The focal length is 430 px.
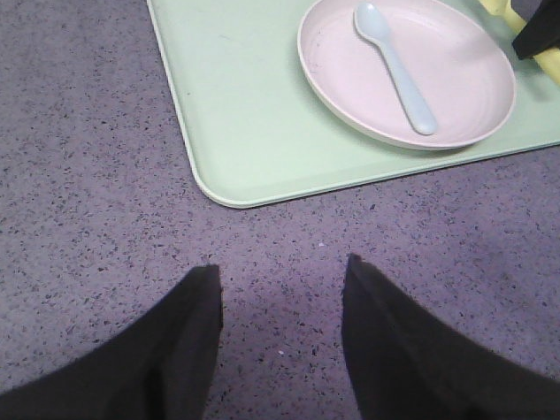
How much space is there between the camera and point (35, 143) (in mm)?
312

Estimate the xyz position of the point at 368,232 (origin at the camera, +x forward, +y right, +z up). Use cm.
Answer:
(32.0, 6.5, -1.6)

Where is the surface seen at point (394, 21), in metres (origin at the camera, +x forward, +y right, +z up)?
(0.432, 0.115, 0.190)

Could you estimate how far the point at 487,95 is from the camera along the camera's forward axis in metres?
0.393

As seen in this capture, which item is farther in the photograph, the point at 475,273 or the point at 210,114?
the point at 210,114

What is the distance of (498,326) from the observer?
0.299 metres

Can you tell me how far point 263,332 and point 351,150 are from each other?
0.162 meters

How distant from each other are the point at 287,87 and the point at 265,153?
0.248 ft

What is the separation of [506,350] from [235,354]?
17.8 centimetres

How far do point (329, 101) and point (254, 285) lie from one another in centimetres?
15.3

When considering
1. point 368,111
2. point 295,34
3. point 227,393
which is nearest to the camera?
point 227,393

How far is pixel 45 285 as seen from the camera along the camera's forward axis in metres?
0.266

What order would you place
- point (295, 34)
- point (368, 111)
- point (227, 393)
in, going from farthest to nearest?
point (295, 34) > point (368, 111) > point (227, 393)

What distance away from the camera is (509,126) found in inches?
15.44

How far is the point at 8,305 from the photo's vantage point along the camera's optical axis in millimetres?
258

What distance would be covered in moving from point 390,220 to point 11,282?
0.835 ft

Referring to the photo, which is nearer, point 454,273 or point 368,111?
point 454,273

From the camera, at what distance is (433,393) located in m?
0.068

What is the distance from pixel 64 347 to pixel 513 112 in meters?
0.408

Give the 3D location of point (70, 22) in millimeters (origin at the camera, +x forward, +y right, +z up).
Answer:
(377, -183, 164)

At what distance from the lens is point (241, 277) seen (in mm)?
288

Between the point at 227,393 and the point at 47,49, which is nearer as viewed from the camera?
the point at 227,393

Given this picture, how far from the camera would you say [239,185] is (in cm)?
31.9
